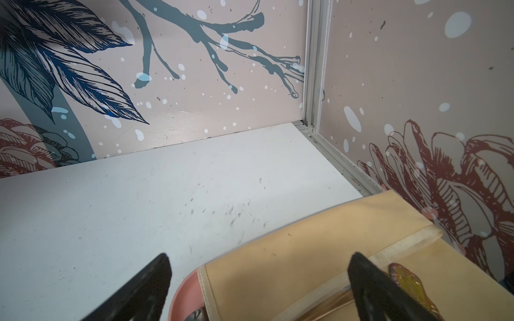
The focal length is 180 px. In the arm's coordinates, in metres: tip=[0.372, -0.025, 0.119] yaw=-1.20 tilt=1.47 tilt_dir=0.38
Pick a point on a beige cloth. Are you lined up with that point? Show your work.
Beige cloth: pixel (305, 250)
Where the gripper would land if it went straight down: below the picture
Gap right in the picture ≈ 0.047 m
Gap up in the picture ≈ 0.063 m
Picture right, in the arm's axes = (cos(yaw), sin(yaw)) = (cos(-1.20), sin(-1.20)) = (0.362, -0.932)
Picture up, in the arm's axes = (-sin(yaw), cos(yaw)) = (0.932, 0.362)
Move = gap right · picture right + gap up · picture up = 0.047 · (0.362, -0.932) + 0.063 · (0.932, 0.362) = (0.076, -0.021) m
Target = tip + move = (0.372, -0.025) + (0.076, -0.021) = (0.448, -0.046) m
Length of the move = √(0.076² + (-0.021)²) = 0.079 m
Lined up (within 0.02 m)? 0.079 ≥ 0.02, so no
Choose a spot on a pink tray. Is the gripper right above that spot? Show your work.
Pink tray: pixel (183, 291)
Where the gripper would land if it went straight down: below the picture
Gap right in the picture ≈ -0.077 m
Gap up in the picture ≈ 0.030 m
Picture right, in the arm's axes = (cos(yaw), sin(yaw)) = (cos(-1.20), sin(-1.20)) = (0.362, -0.932)
Picture up, in the arm's axes = (-sin(yaw), cos(yaw)) = (0.932, 0.362)
Move = gap right · picture right + gap up · picture up = -0.077 · (0.362, -0.932) + 0.030 · (0.932, 0.362) = (0.000, 0.083) m
Target = tip + move = (0.372, -0.025) + (0.000, 0.083) = (0.372, 0.058) m
Length of the move = √(0.000² + 0.083²) = 0.083 m
Lined up (within 0.02 m)? 0.083 ≥ 0.02, so no
